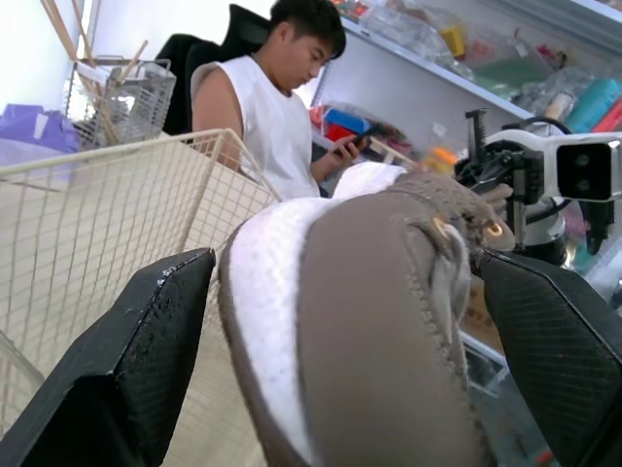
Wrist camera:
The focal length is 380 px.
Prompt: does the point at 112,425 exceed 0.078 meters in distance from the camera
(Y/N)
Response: N

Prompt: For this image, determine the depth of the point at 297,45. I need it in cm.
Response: 102 centimeters

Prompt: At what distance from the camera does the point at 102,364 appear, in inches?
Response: 2 inches

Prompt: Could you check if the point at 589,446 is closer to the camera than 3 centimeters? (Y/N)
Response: N

